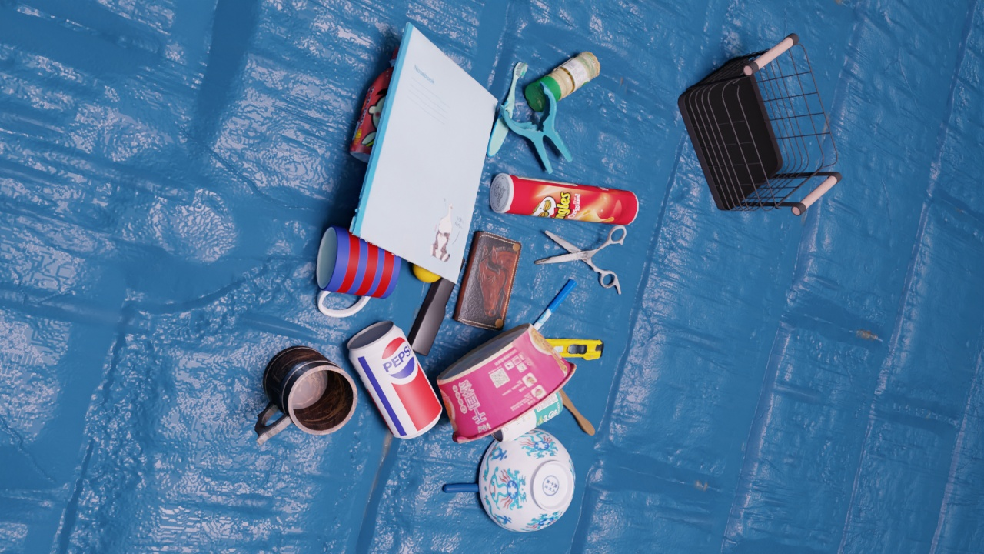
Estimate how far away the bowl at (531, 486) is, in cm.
95.2
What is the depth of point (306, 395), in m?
0.736
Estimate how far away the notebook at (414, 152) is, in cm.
83.0
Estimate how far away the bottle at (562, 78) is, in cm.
95.1
